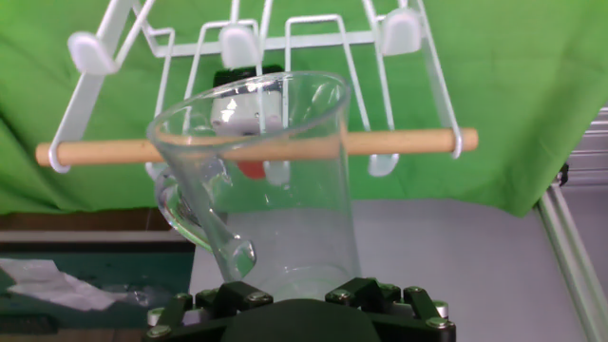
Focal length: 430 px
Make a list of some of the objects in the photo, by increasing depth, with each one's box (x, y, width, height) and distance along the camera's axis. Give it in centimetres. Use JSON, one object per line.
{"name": "white wire dish rack", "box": [48, 0, 415, 177], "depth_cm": 21.7}
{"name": "green cloth", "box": [0, 0, 608, 216], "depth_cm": 43.9}

